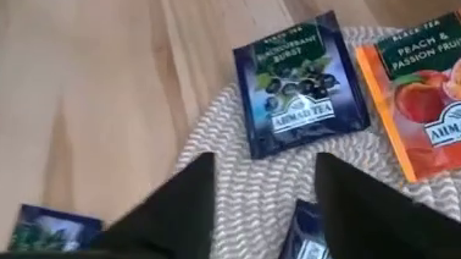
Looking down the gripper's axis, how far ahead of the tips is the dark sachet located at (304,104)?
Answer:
4.1 in
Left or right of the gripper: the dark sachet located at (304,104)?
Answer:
right
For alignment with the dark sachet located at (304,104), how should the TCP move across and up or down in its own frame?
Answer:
right 1.1 in, down 0.9 in
